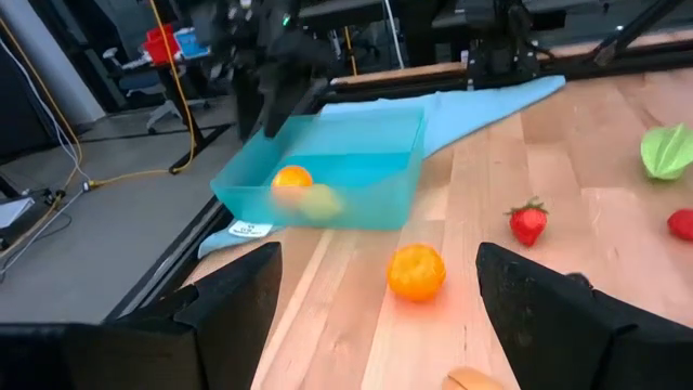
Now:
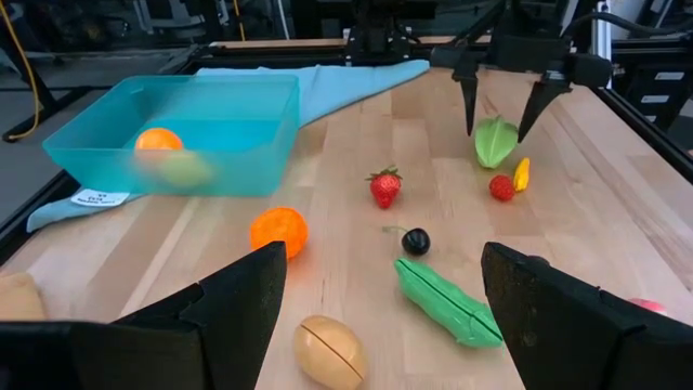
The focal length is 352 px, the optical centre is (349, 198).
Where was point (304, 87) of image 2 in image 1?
[427, 116]
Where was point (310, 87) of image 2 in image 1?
[432, 115]
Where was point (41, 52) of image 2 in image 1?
[196, 99]
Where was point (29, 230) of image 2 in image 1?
[199, 256]
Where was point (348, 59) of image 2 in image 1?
[469, 82]
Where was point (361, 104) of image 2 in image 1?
[488, 130]
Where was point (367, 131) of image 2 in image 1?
[498, 159]
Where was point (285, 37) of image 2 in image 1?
[399, 64]
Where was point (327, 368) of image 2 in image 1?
out of view
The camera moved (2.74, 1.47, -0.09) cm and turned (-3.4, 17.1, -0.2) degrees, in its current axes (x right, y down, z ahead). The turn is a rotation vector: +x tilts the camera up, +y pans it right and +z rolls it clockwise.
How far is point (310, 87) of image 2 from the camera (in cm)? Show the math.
Match in image 1: (432, 115)
Lens distortion: small
Without the rotation = (432, 115) rotated by (3.4, -17.1, 0.2) degrees = (326, 95)
Parallax in x = 326 - 310 = 16 px
Pixels from centre = 326 - 349 = -23 px
Depth = (focal length · move right - pixels from centre · move ahead) / parallax = (352 · 2.74 - (-23) · (-0.09)) / 16 = (964.48 - 2.07) / 16 = 962.41 / 16 = 60.2 cm
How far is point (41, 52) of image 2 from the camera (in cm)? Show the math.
Match in image 1: (196, 99)
Lens distortion: small
Without the rotation = (196, 99) rotated by (3.4, -17.1, 0.2) degrees = (42, 51)
Parallax in x = 42 - 41 = 1 px, too small to triangulate
Depth ≈ 314.1 cm
